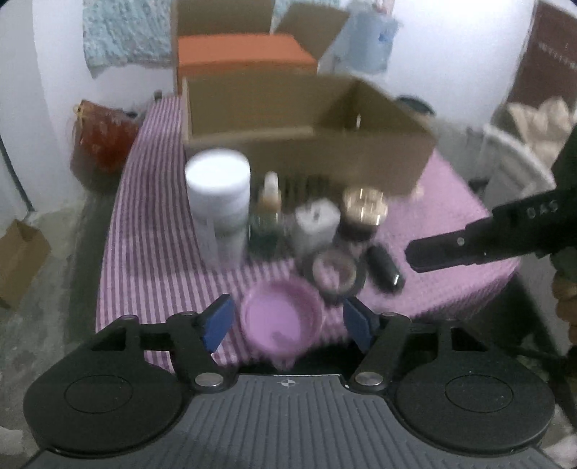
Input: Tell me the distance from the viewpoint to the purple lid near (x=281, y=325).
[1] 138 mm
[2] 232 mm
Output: 2
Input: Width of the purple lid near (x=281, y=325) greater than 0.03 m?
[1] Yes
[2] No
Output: 1
